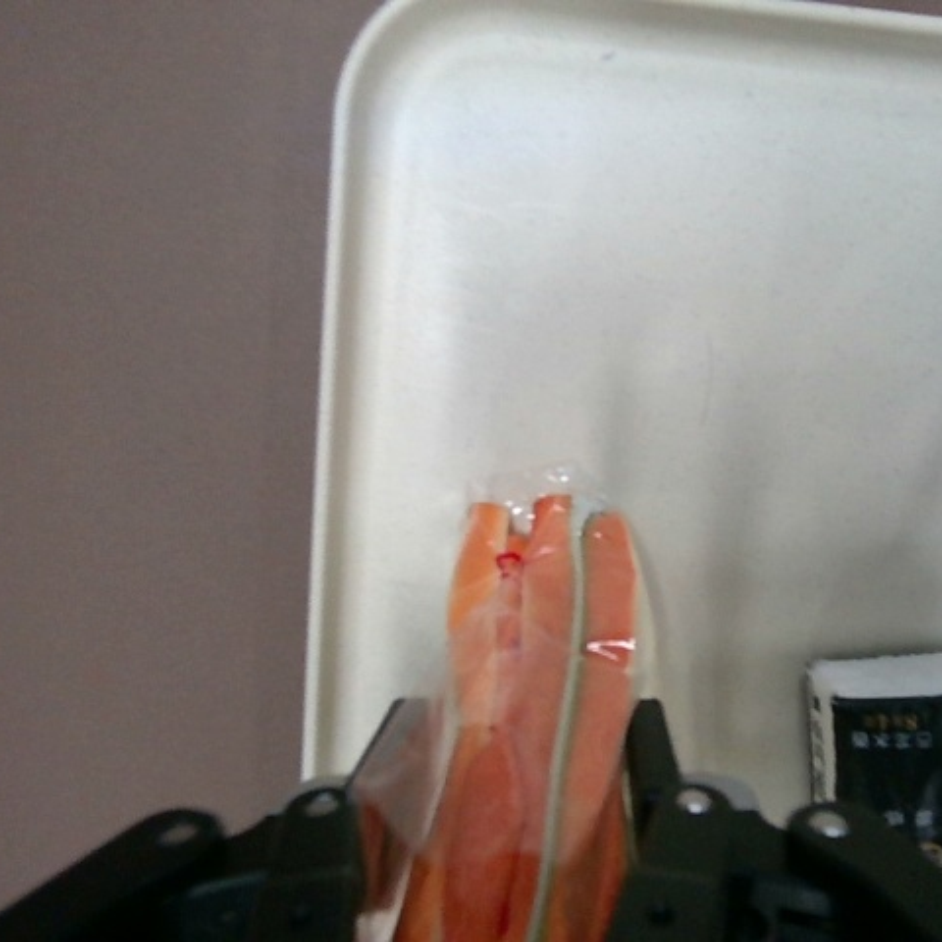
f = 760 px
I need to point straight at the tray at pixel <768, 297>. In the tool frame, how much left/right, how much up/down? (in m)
right: 0.055 meters / up: 0.091 meters
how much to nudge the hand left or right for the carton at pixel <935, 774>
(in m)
right: 0.093 meters
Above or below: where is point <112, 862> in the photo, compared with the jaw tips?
below
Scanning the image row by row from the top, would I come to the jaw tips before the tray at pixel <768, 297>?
no
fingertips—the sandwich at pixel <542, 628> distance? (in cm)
about 2.1 centimeters
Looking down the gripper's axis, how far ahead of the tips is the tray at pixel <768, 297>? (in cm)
about 4.0 centimeters
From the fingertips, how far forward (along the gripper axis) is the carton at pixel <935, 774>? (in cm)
about 1.8 centimeters
